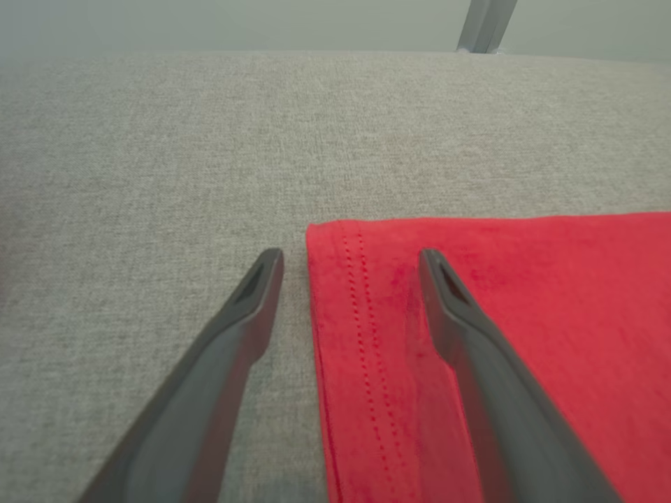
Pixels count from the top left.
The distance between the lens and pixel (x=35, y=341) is 10 centimetres.
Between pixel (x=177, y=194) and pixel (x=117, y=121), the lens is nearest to pixel (x=177, y=194).
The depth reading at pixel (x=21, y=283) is 12 centimetres.
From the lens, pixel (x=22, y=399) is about 10 centimetres away.
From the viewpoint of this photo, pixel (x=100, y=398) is 10 centimetres away.
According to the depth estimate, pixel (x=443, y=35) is 50 centimetres from the camera.
